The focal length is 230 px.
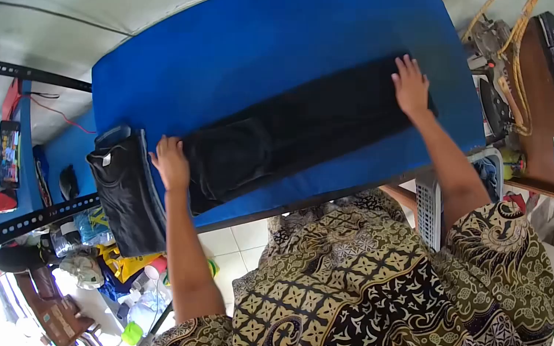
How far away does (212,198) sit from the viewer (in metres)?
0.506

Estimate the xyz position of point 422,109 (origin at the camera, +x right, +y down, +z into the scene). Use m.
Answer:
(0.313, -0.138, 0.403)

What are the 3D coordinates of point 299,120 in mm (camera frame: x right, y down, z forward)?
(45, -108, 453)

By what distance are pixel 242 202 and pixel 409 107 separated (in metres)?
0.438

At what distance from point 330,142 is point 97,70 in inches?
30.24

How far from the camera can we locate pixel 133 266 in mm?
1207

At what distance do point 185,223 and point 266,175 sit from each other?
0.201 m

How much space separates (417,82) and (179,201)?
57.8cm

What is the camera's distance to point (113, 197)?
496 millimetres

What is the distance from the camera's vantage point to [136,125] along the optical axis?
1.741 ft

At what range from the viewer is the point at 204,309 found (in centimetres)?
28.9

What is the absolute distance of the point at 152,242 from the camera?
53.1cm

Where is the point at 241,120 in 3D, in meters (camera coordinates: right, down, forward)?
(-0.078, -0.114, 0.479)

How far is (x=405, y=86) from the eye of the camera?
0.423 meters

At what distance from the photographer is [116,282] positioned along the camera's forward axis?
1200 mm

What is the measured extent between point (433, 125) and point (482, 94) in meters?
0.424

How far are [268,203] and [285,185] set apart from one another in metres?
0.061

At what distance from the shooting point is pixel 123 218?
51.1cm
